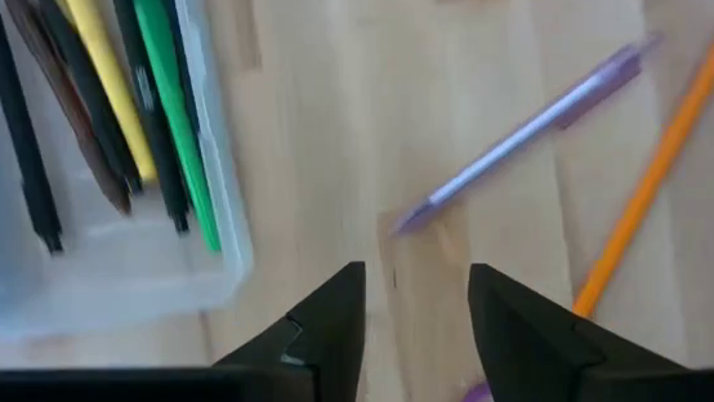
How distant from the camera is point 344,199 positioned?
0.722 feet

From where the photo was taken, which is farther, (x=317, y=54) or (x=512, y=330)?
(x=317, y=54)

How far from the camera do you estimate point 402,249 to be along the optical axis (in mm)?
226

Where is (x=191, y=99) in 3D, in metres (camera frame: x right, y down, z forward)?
(-0.085, -0.052, 0.219)

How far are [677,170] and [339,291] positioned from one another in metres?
0.206

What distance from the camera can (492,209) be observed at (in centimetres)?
21.7

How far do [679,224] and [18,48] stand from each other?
358 mm

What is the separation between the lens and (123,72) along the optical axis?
0.222 meters

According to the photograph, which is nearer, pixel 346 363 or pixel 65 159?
pixel 346 363

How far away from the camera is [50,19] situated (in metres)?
0.217

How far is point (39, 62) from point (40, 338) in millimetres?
147

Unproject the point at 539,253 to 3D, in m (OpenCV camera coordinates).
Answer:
(0.096, 0.028, 0.214)

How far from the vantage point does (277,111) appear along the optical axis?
21.8 cm

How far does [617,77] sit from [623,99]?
0.037 ft

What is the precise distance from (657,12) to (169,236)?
0.284 m

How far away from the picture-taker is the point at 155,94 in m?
0.216

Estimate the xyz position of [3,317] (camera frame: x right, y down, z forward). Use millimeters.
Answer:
(-181, 60, 222)

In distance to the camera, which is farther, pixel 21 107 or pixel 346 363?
pixel 21 107

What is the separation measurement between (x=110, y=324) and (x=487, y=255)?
208 millimetres

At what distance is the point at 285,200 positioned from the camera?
22.1 centimetres

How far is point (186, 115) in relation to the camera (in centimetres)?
21.7
